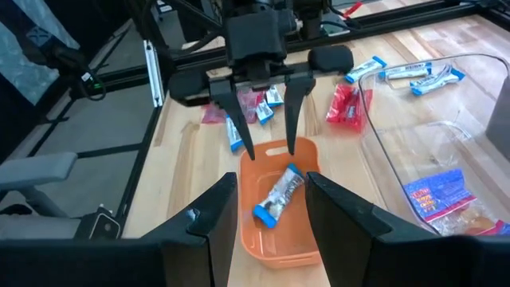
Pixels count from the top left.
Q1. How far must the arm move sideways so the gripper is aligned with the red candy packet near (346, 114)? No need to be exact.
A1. Right by 15cm.

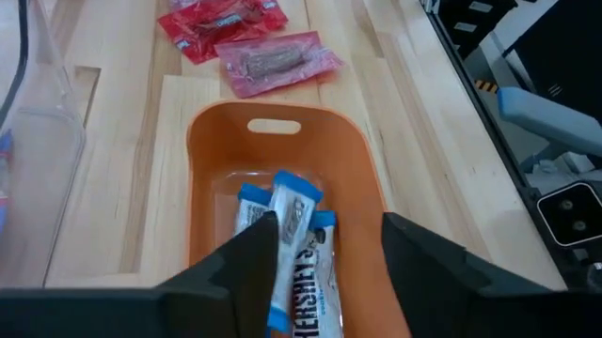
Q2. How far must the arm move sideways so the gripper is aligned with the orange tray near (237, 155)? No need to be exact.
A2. Left by 5cm.

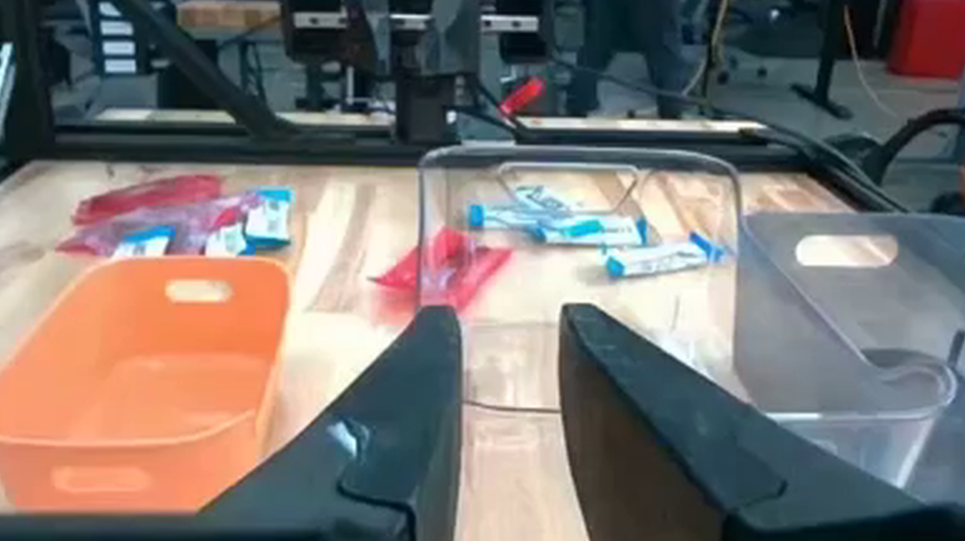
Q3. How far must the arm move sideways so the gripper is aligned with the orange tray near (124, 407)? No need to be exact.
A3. Left by 17cm.

